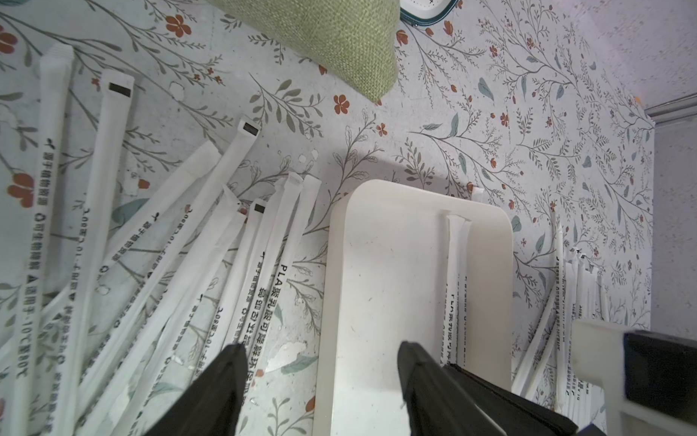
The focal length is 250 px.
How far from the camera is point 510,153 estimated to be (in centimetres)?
33.3

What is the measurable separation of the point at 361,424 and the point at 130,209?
0.709 ft

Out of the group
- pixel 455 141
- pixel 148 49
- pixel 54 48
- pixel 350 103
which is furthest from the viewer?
pixel 455 141

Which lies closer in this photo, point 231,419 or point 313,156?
point 231,419

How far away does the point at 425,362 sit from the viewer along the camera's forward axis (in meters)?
0.081

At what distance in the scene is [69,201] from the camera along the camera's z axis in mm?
127

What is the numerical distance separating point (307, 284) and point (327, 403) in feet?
0.246

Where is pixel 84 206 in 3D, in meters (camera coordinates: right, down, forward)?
(-0.138, -0.006, 0.122)

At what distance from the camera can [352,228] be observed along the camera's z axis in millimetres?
209

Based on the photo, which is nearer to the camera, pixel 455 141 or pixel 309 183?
pixel 309 183

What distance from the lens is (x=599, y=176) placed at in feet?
1.486

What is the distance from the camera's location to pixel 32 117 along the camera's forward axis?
0.120 m

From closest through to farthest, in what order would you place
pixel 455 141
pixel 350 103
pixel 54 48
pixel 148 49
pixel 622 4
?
pixel 54 48
pixel 148 49
pixel 350 103
pixel 455 141
pixel 622 4

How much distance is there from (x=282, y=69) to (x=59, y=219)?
165 millimetres

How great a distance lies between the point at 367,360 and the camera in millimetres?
207

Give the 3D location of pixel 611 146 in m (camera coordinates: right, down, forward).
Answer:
(0.464, -0.120, 0.483)

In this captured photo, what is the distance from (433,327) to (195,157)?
9.25 inches

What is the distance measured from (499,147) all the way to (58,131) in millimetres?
395

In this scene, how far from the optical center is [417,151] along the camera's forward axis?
255mm

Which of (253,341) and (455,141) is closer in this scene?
(253,341)

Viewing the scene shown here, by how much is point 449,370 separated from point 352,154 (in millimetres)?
189

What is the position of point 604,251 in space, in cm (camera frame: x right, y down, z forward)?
(41.6, 5.1, 44.6)

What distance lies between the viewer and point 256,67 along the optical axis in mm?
181
